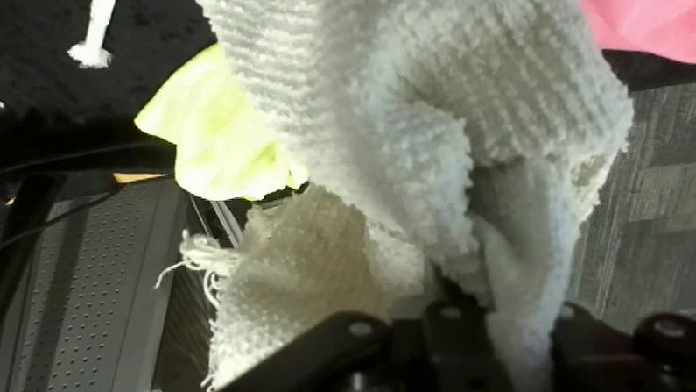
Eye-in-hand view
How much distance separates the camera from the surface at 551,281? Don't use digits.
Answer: Twelve centimetres.
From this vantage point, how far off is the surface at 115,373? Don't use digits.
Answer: One hundred eighteen centimetres.
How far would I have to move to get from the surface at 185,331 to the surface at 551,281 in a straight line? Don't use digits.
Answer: One hundred thirty-nine centimetres.
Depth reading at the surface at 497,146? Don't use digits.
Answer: Thirteen centimetres.
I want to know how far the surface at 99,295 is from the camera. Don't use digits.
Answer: One hundred thirty-one centimetres.
